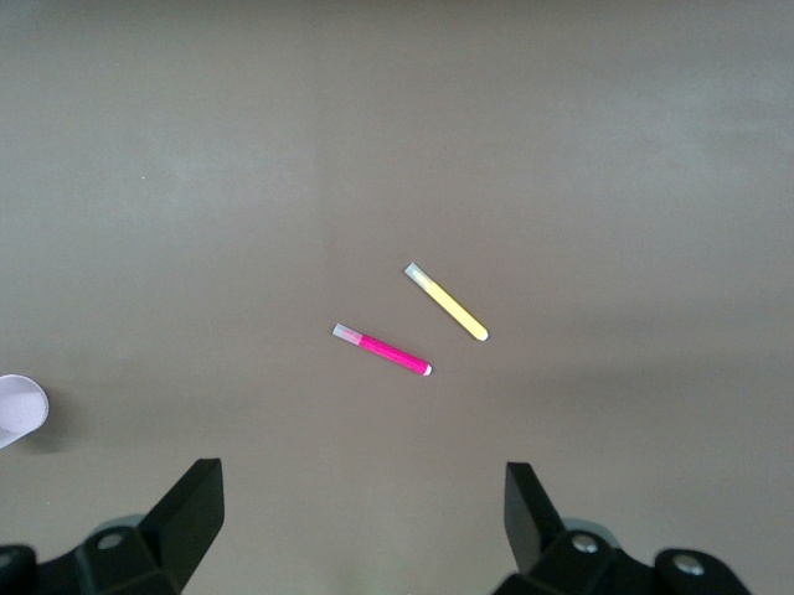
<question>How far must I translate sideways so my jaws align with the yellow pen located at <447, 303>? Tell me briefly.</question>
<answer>73 mm to the right, more or less.</answer>
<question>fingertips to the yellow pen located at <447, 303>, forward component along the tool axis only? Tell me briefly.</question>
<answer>Around 433 mm to go.</answer>
